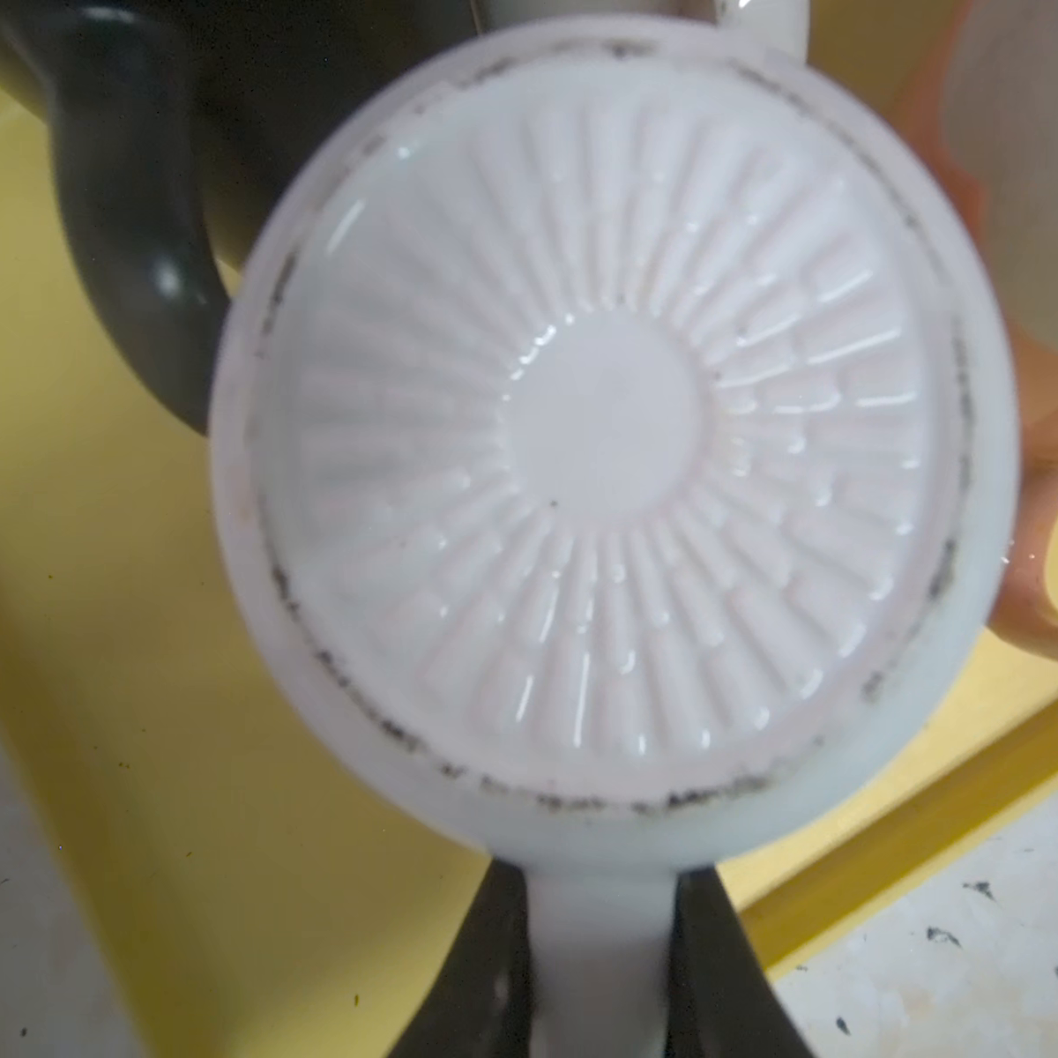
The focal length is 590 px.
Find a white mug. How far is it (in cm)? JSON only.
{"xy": [608, 439], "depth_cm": 6.6}
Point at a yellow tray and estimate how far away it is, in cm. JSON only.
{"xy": [57, 549], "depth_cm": 14.7}
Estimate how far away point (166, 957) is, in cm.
13.8
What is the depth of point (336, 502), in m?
0.06
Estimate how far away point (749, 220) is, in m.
0.06
